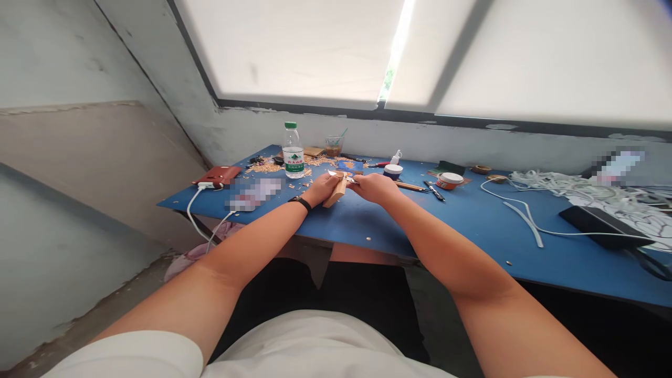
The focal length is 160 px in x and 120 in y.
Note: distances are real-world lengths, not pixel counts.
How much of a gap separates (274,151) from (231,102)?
1.301 feet

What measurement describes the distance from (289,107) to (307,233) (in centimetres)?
75.6

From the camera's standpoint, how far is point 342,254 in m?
0.480

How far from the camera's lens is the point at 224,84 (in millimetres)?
742

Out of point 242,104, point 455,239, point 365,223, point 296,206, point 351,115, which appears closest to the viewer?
point 455,239

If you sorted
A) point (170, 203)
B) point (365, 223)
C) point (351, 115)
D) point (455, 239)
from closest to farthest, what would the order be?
point (455, 239) < point (365, 223) < point (170, 203) < point (351, 115)

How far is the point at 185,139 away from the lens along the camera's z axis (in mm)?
1078

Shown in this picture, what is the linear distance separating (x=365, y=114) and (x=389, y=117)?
0.101 m

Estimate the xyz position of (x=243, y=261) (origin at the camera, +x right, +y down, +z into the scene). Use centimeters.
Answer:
(-14.6, 15.2, 26.6)

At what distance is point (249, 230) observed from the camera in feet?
0.975

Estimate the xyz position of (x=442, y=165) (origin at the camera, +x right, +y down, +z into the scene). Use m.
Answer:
(0.482, -0.152, 0.717)

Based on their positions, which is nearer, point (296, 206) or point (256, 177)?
point (296, 206)

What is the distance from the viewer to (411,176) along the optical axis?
635 millimetres

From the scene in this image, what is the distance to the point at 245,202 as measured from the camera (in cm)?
46.1

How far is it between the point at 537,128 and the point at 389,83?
61.2 cm

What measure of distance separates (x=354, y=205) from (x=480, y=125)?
68.4 cm

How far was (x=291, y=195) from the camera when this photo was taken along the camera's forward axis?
19.30 inches

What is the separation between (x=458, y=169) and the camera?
2.195 ft

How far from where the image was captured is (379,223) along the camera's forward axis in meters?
0.401

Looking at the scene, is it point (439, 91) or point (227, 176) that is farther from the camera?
point (439, 91)

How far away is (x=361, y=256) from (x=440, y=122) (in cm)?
73.6

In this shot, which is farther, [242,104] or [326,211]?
[242,104]

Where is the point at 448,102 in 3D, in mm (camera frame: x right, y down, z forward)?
(430, -436, 607)
